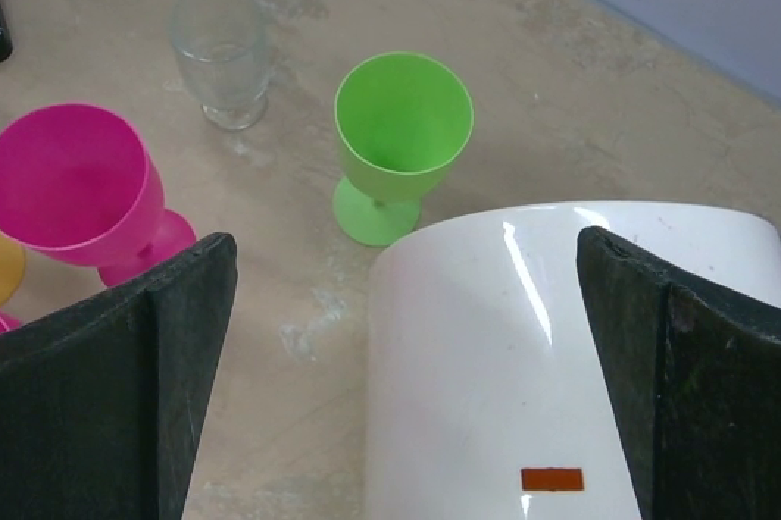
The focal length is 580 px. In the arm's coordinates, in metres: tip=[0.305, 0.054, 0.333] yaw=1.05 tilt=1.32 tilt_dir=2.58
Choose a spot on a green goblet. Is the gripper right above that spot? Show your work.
Green goblet: pixel (403, 109)
Going straight down, the gripper lands at: (341, 368)
Gap right in the image: about 0.030 m
Gap up in the image: about 0.158 m
Image right, in the arm's axes = (cos(yaw), sin(yaw)) = (cos(1.05), sin(1.05)) = (0.498, 0.867)
Image up, in the arm's axes = (-sin(yaw), cos(yaw)) = (-0.867, 0.498)
Move = gap right * image right + gap up * image up = 0.030 * (0.498, 0.867) + 0.158 * (-0.867, 0.498) = (-0.122, 0.105) m
Target = tip + move = (0.305, 0.054) + (-0.122, 0.105) = (0.183, 0.159) m
Length of the move = sqrt((-0.122)^2 + 0.105^2) = 0.161 m
Lined up (within 0.02 m)? 0.161 >= 0.02, so no
